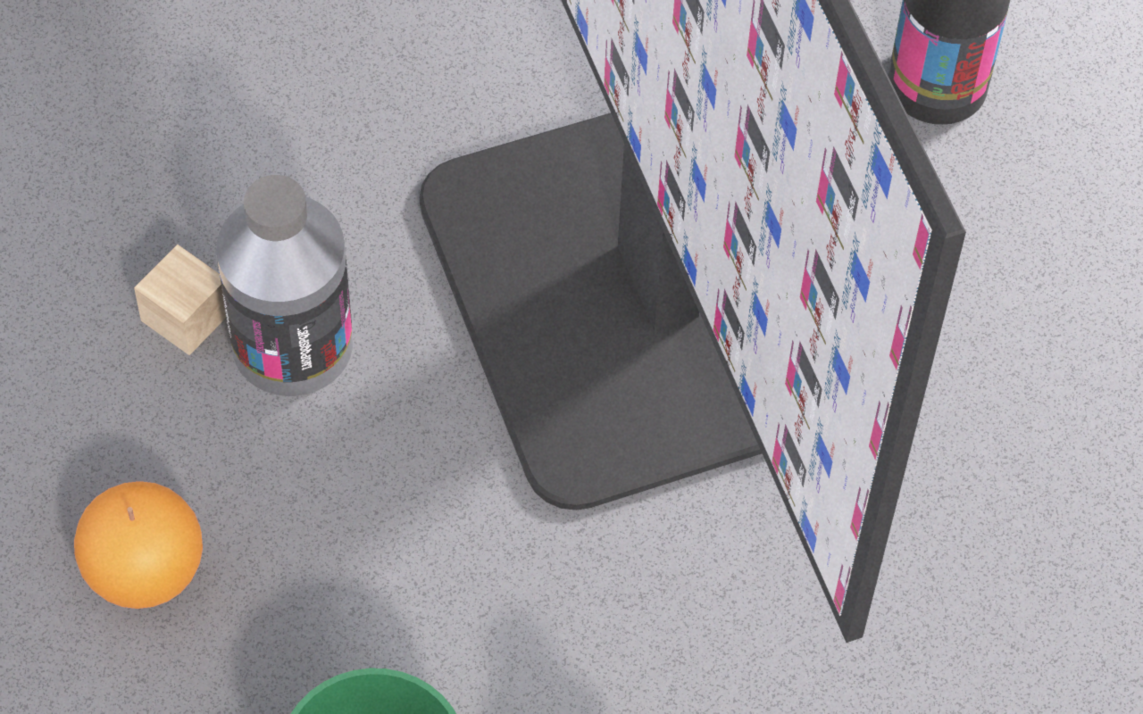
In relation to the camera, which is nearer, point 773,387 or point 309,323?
point 773,387

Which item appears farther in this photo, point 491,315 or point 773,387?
point 491,315

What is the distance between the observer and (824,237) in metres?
1.167

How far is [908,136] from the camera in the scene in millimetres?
1047

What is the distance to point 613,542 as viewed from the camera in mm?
1507

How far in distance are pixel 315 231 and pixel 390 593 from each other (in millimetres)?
186

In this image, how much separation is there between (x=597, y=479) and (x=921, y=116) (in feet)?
0.951

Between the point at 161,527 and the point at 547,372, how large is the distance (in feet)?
0.735

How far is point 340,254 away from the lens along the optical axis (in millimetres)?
1473

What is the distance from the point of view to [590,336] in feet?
5.100

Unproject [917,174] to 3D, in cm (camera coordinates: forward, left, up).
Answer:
(103.9, -12.1, 6.4)

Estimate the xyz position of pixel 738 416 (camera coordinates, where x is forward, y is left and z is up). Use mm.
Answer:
(1533, -86, -31)

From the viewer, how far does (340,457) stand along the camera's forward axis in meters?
1.528

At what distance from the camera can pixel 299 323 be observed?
1482 millimetres

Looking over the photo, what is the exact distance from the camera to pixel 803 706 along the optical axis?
4.806ft

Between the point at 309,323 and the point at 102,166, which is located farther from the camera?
the point at 102,166

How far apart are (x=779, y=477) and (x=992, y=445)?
0.739ft

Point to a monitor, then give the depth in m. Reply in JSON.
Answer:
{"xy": [760, 247], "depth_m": 1.264}

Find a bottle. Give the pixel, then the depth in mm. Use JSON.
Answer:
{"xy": [285, 289], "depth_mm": 1458}
